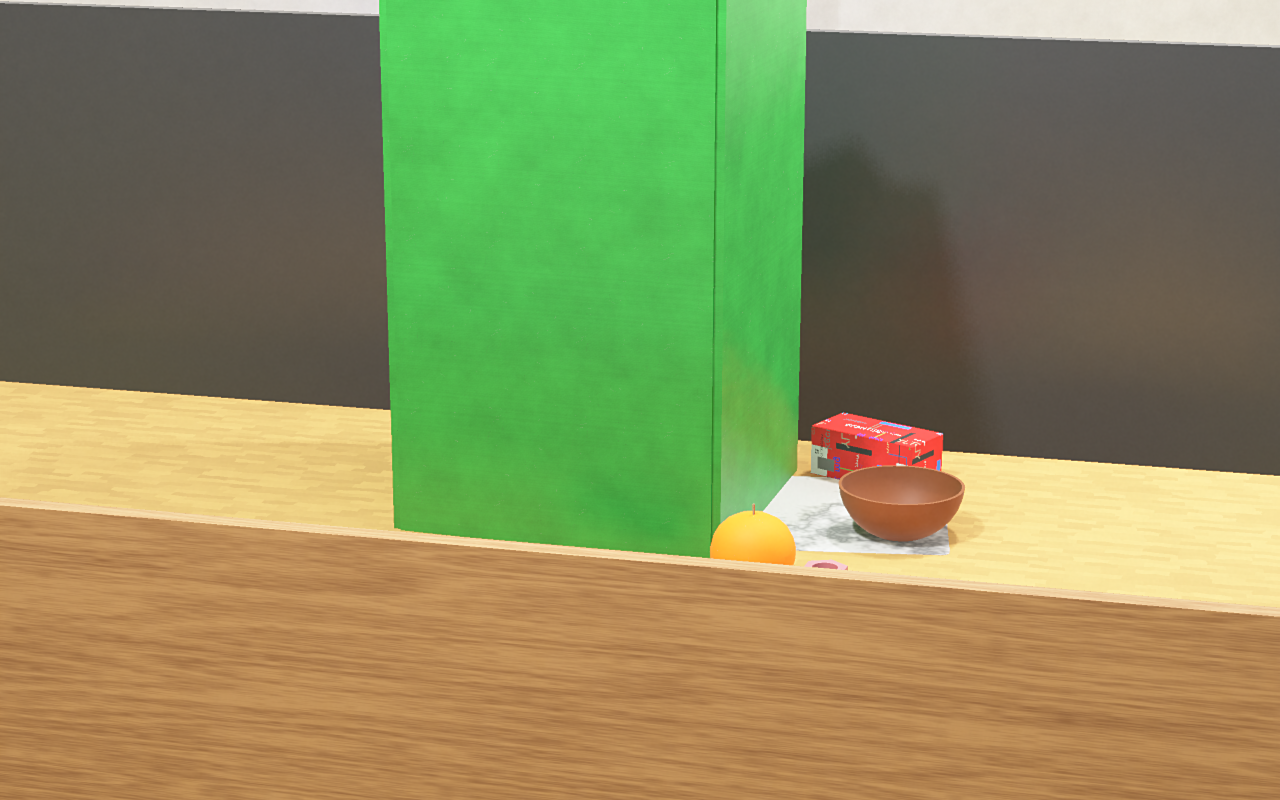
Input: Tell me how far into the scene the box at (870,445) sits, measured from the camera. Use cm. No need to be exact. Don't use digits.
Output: two hundred fifty-eight centimetres
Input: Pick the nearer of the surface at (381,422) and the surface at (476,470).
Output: the surface at (476,470)
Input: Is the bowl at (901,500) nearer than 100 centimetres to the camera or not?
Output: no
